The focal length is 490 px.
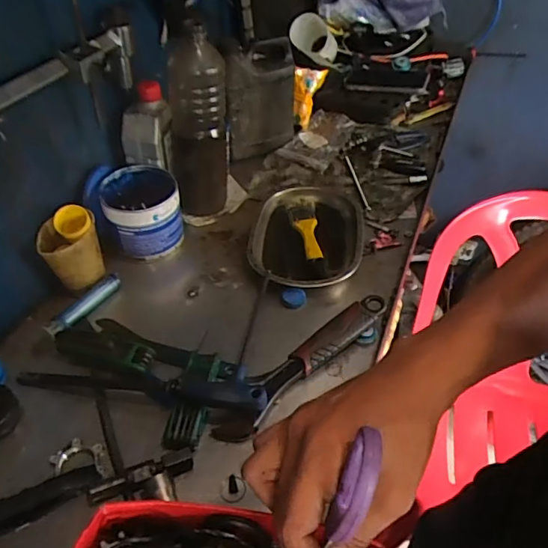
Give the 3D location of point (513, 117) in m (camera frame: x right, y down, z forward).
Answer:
(0.576, -0.376, 1.180)

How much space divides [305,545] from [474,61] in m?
1.137

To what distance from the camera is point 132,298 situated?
2.114 feet

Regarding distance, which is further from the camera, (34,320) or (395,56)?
(395,56)

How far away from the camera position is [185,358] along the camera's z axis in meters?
0.573

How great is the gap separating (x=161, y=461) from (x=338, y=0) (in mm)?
1088

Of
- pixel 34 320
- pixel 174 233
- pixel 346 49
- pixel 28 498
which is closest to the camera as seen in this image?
pixel 28 498

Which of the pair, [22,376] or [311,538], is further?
[22,376]

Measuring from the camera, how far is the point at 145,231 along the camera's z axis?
644mm

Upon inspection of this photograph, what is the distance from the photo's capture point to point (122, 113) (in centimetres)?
66.5

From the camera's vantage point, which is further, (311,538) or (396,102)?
(396,102)

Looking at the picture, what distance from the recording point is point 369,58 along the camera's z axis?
3.366 ft

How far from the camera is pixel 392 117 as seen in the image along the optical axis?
941 millimetres

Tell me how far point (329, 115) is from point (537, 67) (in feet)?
1.808

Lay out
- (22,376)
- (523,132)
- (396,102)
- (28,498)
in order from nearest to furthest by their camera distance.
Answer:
(28,498), (22,376), (396,102), (523,132)

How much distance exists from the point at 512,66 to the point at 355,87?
0.419 metres

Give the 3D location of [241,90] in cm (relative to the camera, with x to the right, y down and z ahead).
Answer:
(-5.2, -29.3, 78.1)

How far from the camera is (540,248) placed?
0.362 m

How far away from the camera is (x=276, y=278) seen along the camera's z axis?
0.625 meters

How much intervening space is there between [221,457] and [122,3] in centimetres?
55.6

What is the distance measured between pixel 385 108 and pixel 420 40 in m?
0.262

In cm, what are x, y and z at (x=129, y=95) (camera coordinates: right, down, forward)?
(-19.7, -24.2, 66.5)

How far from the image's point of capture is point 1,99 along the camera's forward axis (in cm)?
47.3
